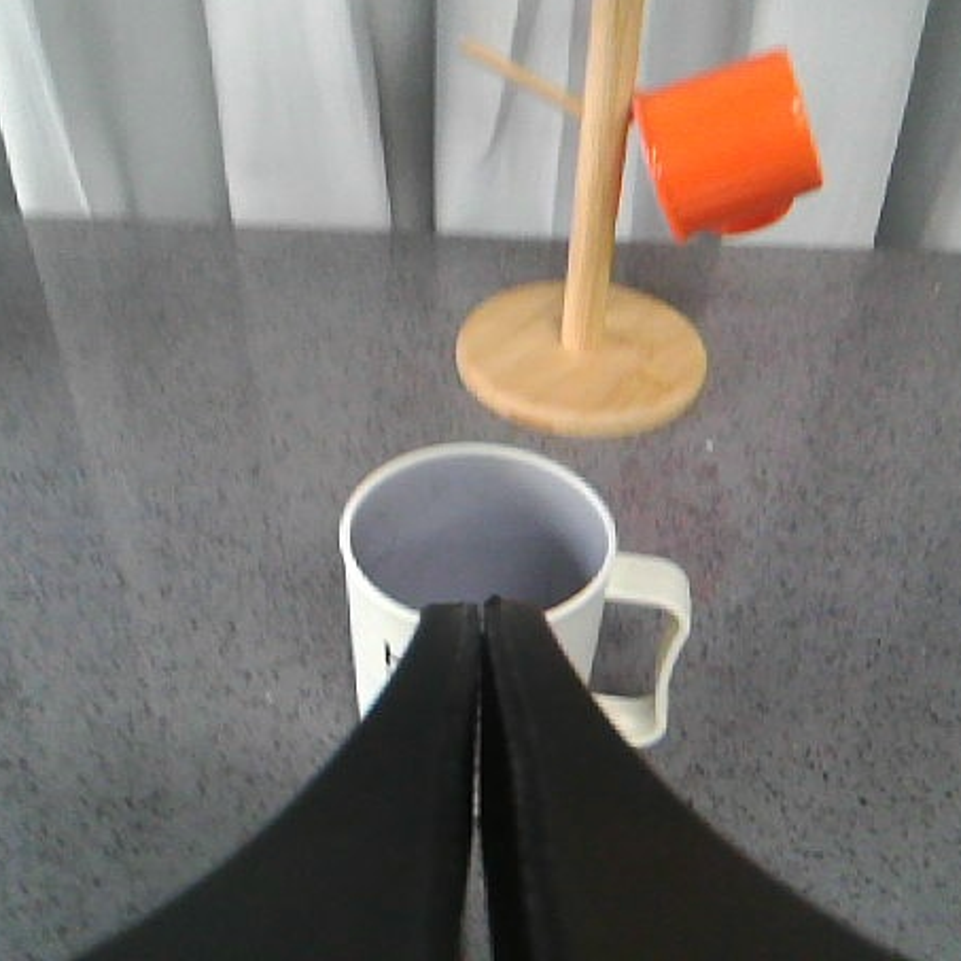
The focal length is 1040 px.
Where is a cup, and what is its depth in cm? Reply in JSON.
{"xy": [730, 153], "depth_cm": 45.3}
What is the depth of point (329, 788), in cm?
7.6
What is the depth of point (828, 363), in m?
0.566
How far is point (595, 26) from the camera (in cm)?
45.4
